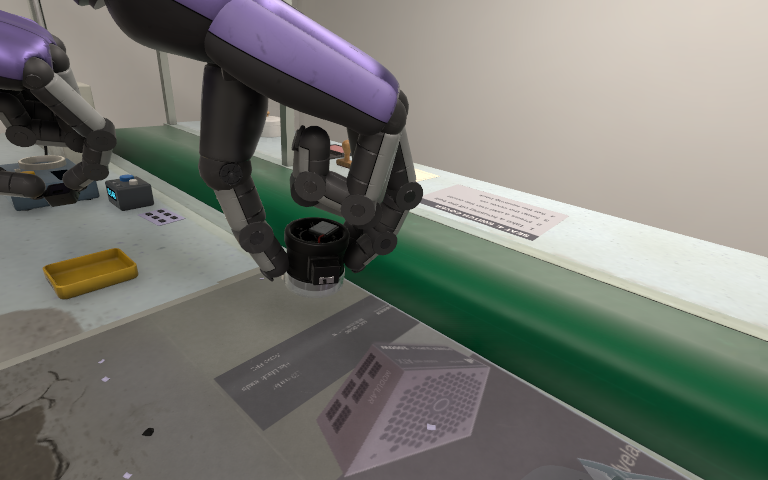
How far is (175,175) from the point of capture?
0.985 metres

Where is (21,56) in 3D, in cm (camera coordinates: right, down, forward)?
(-33.1, -16.7, 36.7)

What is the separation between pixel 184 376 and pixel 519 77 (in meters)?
1.994

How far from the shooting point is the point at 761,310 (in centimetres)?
59.1

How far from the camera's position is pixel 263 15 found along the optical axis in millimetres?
210

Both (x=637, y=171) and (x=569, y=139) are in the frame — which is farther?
(x=569, y=139)

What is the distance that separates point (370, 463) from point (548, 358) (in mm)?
246

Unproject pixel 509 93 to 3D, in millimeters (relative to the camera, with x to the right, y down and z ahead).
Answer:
(623, -727, 1999)

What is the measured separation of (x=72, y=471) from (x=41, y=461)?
0.029 metres

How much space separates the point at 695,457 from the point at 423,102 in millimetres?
2221

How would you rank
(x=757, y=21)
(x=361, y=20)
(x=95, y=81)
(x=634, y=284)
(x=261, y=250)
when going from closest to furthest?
(x=261, y=250), (x=634, y=284), (x=757, y=21), (x=95, y=81), (x=361, y=20)

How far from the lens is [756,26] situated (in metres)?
1.380

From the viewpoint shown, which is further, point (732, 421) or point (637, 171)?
point (637, 171)

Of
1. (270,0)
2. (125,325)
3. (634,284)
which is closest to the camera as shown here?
(270,0)

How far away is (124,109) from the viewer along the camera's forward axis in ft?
7.343

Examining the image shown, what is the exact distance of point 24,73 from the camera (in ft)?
1.217

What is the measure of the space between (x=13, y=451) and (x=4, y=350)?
0.150m

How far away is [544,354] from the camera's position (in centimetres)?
46.7

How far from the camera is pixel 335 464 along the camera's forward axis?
32.2cm

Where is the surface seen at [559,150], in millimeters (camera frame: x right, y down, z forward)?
(835, -426, 1915)

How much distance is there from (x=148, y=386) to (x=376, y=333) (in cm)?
23.6

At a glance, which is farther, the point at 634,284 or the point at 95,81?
the point at 95,81

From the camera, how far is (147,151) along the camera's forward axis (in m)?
1.174
